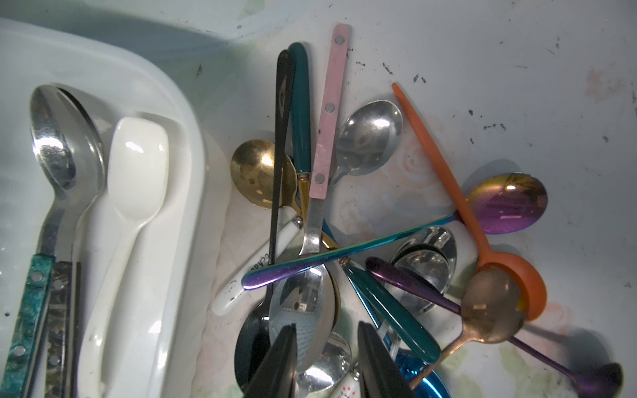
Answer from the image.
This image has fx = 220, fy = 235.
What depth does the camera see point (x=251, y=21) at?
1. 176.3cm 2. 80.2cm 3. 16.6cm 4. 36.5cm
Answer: 3
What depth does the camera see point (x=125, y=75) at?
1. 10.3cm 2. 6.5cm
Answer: 1
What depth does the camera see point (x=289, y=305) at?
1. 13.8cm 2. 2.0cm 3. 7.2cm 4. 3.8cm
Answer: 1
